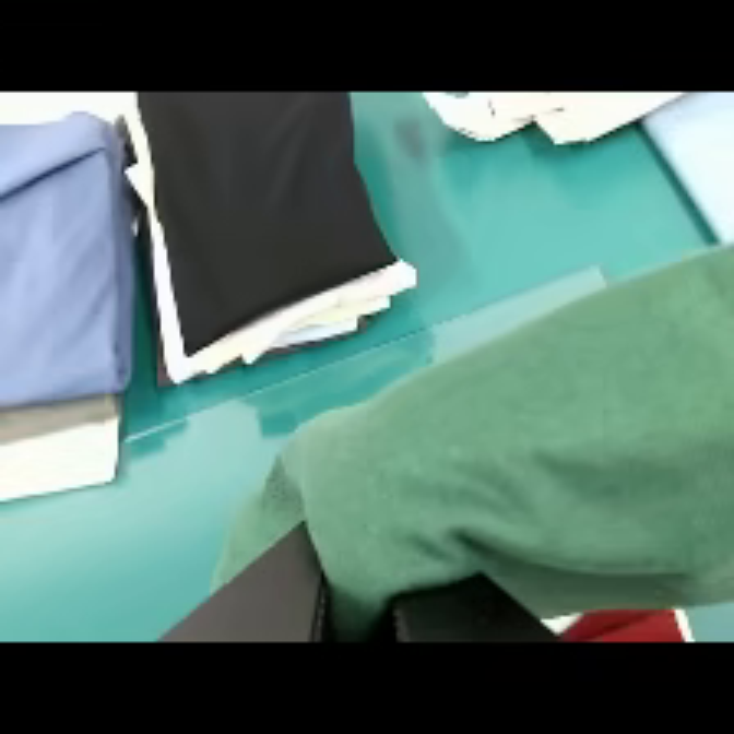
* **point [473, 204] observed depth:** 67.9 centimetres
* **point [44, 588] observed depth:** 60.7 centimetres
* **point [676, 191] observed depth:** 62.8 centimetres
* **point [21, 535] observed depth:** 63.7 centimetres
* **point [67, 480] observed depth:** 64.1 centimetres
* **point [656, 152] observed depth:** 65.4 centimetres
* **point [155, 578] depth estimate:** 58.1 centimetres
